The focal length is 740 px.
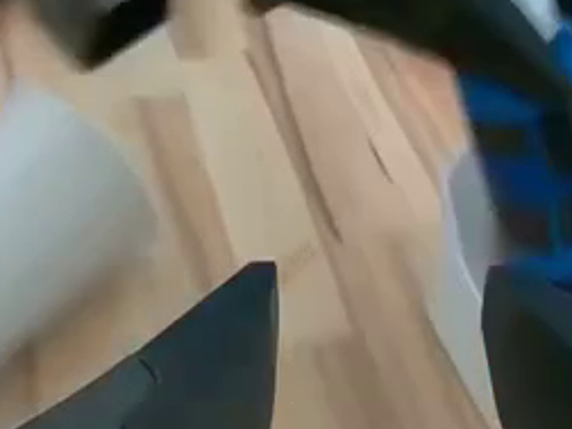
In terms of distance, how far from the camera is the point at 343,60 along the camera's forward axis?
17.87 inches

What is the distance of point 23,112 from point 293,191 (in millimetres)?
145

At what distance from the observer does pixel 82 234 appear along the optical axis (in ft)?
0.944

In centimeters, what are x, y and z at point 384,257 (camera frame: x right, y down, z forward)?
(4.9, 2.1, 35.6)

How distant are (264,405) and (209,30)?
1.304 feet

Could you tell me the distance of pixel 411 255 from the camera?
35.8 cm

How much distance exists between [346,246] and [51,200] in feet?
0.476

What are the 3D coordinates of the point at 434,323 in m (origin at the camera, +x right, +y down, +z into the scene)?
(0.067, 0.049, 0.328)

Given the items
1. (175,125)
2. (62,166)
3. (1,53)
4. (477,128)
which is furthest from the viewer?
(1,53)

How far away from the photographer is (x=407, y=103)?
430mm

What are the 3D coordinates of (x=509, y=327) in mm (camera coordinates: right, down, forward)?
(29, 14, 93)

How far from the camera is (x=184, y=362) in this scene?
0.074m

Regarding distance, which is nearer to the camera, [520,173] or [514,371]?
[514,371]

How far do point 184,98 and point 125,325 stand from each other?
151 mm

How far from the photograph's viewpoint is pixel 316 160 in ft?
1.303

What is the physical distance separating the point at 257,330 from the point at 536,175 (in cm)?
13.3

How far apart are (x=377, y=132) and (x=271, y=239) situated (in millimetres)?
98

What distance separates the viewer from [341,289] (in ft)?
1.126

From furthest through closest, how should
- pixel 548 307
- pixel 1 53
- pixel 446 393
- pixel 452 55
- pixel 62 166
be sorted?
pixel 1 53 > pixel 446 393 > pixel 62 166 > pixel 452 55 > pixel 548 307

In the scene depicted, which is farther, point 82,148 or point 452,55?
point 82,148

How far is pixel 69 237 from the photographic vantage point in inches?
11.15

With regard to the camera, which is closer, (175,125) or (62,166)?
(62,166)

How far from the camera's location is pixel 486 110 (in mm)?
191
